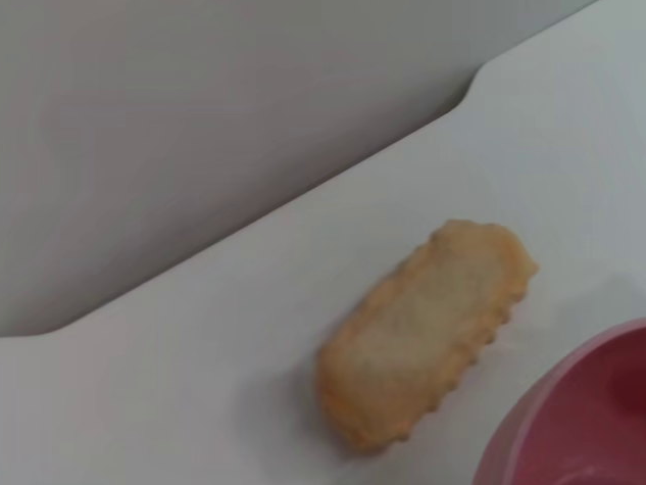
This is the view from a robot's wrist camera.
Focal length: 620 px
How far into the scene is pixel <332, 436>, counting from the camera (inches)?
Estimated at 12.5 inches.
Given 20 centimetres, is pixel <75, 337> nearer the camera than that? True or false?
false
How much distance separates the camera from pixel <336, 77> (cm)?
39.9 centimetres, roughly.
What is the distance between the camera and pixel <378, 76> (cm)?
I'd estimate 42.3 centimetres.
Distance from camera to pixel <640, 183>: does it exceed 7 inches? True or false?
true
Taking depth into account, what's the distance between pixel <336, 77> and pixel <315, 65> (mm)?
Looks like 22 millimetres.
